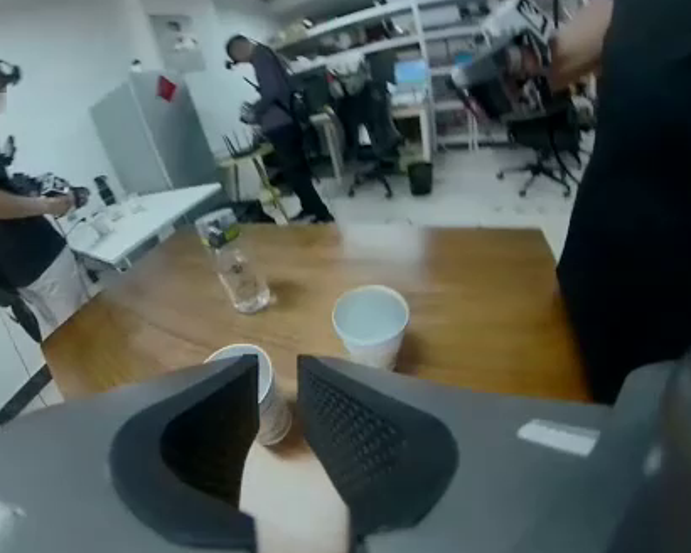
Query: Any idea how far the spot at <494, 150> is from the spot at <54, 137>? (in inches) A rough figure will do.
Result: 161
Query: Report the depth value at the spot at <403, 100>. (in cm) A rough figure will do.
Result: 204
